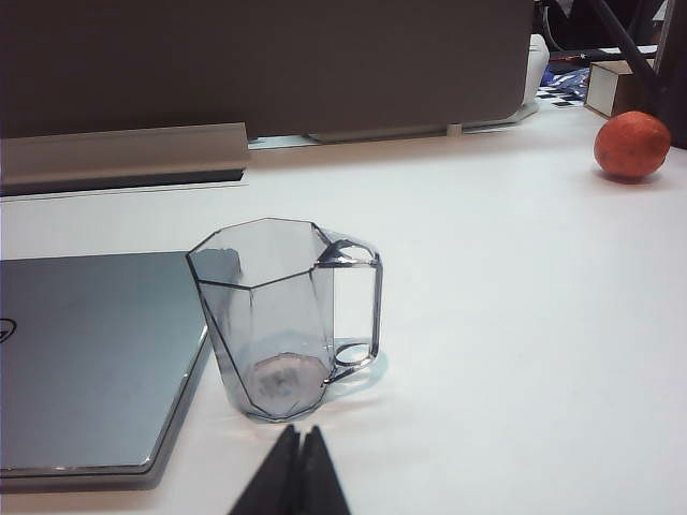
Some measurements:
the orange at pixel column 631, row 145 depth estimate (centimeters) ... 55
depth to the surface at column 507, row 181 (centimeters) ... 60
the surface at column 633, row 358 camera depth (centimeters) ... 32
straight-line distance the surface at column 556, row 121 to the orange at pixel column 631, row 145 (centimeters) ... 28
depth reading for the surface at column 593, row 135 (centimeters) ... 74
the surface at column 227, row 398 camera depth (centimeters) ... 32
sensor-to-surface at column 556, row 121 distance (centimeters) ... 81
